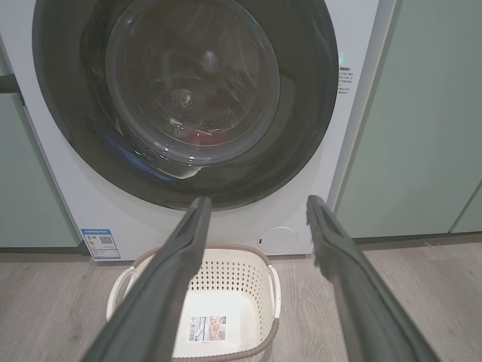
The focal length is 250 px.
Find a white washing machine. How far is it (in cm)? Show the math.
Pixel: (187, 93)
Edge pixels: (34, 130), (345, 130)
Apparent size = 345 − 34 = 311 px
Physical size ≈ 59.3 cm
Distance from the camera = focal length × physical size / apparent size = 250 × 59.3 / 311 = 47.7 cm
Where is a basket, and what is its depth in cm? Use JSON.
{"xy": [234, 287], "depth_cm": 61.4}
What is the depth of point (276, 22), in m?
0.376
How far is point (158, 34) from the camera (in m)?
0.400
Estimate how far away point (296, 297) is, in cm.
63.2
